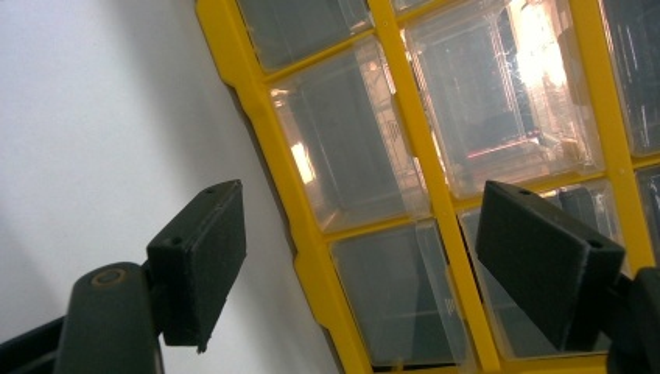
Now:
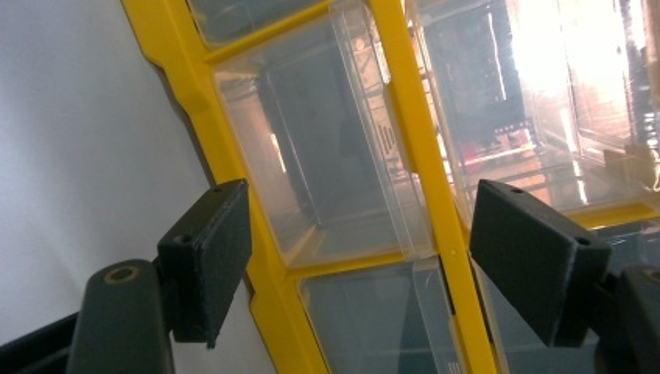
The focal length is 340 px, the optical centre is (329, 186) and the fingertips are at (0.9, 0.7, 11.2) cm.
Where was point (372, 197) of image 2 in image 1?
[386, 183]
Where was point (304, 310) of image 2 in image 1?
[334, 268]
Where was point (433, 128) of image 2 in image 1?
[428, 127]
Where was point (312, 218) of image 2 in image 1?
[337, 203]
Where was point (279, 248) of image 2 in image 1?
[316, 219]
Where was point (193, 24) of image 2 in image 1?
[255, 56]
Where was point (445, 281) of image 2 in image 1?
[440, 236]
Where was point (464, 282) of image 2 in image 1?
[454, 237]
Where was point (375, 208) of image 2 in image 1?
[388, 192]
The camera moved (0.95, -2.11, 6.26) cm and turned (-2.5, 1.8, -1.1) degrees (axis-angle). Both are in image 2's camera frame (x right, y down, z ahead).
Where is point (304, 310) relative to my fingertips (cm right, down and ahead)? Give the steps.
In image 1: (334, 268)
Lens distortion: small
Without the rotation = (334, 268) rotated by (2.5, -1.8, 1.1) degrees = (322, 252)
Disparity in y = 252 − 310 = -58 px
Pixels from centre = 252 − 186 = 66 px
Depth = (focal length × move down − pixels from centre × move ahead) / disparity = (340 × (-2.11) − 66 × 6.26) / (-58) = (-717.4 − 413.16) / (-58) = -1130.56 / (-58) = 19.5 cm
Right of the camera = (x − centre x) × depth / focal length = (304 − 329) × 19.5 / 340 = -1.4 cm
Down from the camera = (y − centre y) × depth / focal length = (310 − 186) × 19.5 / 340 = 7.1 cm
Offset = (right, down, depth) − fingertips = (-1.4, 7.1, 19.5) − (0.9, 0.7, 11.2) = (-2.3, 6.4, 8.3) cm
Would closing now pinch that exact spot? no
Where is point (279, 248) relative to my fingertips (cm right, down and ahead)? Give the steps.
In image 1: (316, 219)
Lens distortion: small
Without the rotation = (316, 219) rotated by (2.5, -1.8, 1.1) degrees = (305, 204)
Disparity in y = 204 − 248 = -44 px
Pixels from centre = 204 − 186 = 18 px
Depth = (focal length × move down − pixels from centre × move ahead) / disparity = (340 × (-2.11) − 18 × 6.26) / (-44) = (-717.4 − 112.68) / (-44) = -830.08 / (-44) = 18.9 cm
Right of the camera = (x − centre x) × depth / focal length = (279 − 329) × 18.9 / 340 = -2.8 cm
Down from the camera = (y − centre y) × depth / focal length = (248 − 186) × 18.9 / 340 = 3.4 cm
Offset = (right, down, depth) − fingertips = (-2.8, 3.4, 18.9) − (0.9, 0.7, 11.2) = (-3.7, 2.7, 7.7) cm
Would closing now pinch that exact spot? no
